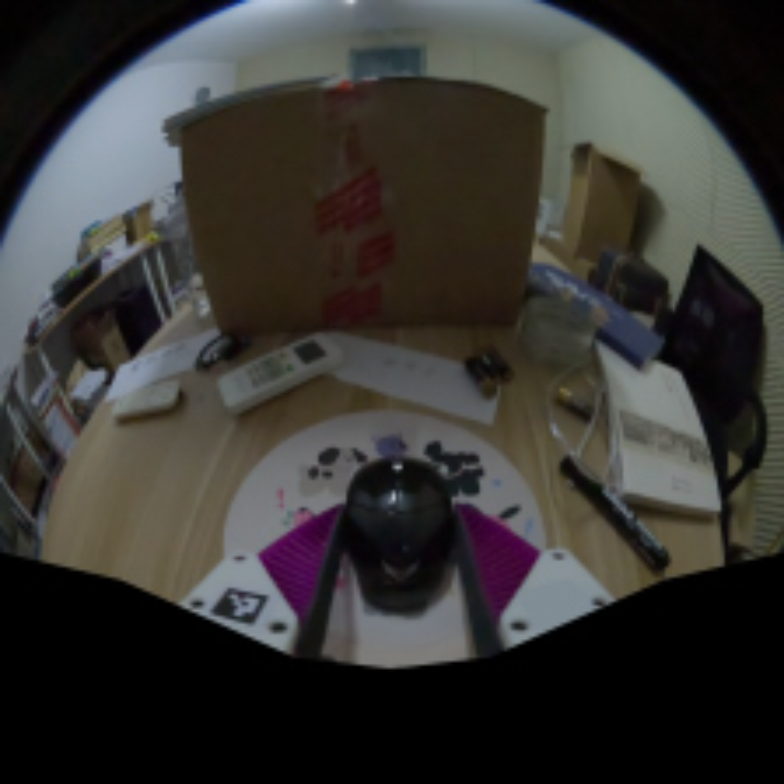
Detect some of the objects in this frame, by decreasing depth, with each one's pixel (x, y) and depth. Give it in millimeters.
- cardboard box: [603, 204], 1343 mm
- white paper sheet: [180, 358], 359 mm
- white paper sheet: [400, 372], 328 mm
- clear plastic container: [558, 330], 314 mm
- white remote control: [278, 372], 301 mm
- white remote control: [159, 397], 282 mm
- cardboard box: [414, 201], 277 mm
- round white mouse pad: [309, 474], 231 mm

